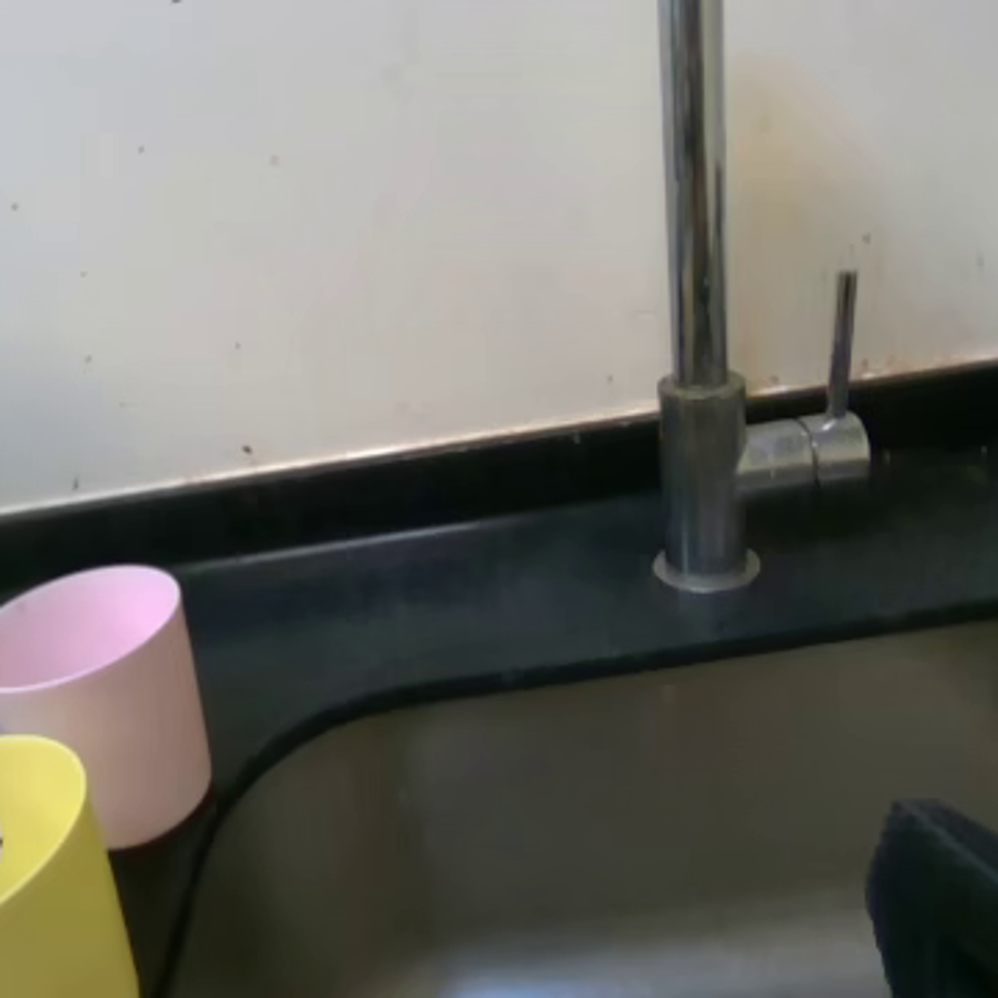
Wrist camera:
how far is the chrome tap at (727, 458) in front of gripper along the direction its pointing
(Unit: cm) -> ~28.8 cm
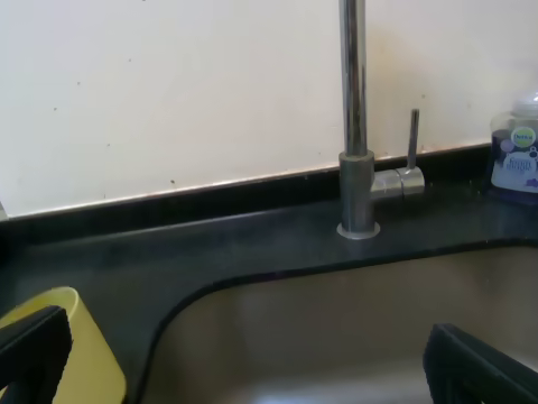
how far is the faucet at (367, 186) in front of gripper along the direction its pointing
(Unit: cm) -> ~28.8 cm
